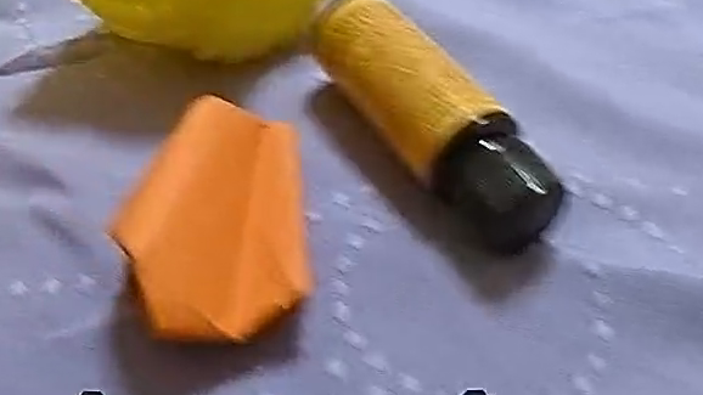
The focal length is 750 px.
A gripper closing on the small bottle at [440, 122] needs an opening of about 0.022 m.
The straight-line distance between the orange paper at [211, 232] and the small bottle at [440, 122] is 0.050 m.
